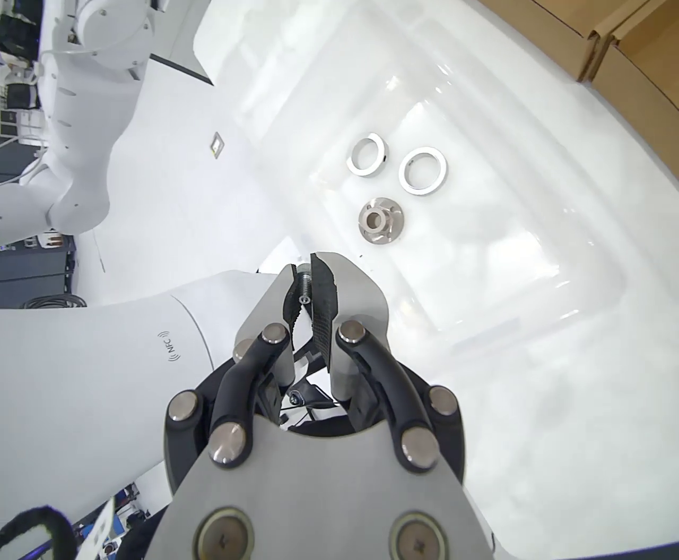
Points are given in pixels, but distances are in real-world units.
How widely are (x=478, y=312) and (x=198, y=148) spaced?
1951mm

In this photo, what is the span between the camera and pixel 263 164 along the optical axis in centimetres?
42.3

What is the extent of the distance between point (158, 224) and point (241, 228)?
120.9cm

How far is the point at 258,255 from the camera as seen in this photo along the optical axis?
1475mm

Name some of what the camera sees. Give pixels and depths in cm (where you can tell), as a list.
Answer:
- faint clear tray [531, 222]
- hub [380, 219]: 30.1 cm
- rings [366, 155]
- small threaded screw [304, 283]

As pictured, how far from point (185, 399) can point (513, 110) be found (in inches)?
12.75

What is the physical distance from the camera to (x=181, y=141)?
1.807 metres

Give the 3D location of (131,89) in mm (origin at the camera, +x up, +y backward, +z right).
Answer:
(229, -301, -240)

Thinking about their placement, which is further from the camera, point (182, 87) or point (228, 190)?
point (182, 87)

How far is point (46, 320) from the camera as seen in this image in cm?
25.2

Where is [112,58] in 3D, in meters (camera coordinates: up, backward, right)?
(0.238, -0.261, -0.235)

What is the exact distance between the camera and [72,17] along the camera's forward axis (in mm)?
219

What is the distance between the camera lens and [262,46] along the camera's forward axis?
38.5 cm

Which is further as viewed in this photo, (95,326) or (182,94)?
(182,94)

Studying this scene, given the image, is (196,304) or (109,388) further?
(196,304)

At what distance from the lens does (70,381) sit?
228mm

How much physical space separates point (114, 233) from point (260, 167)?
3260mm

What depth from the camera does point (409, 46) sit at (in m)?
0.263
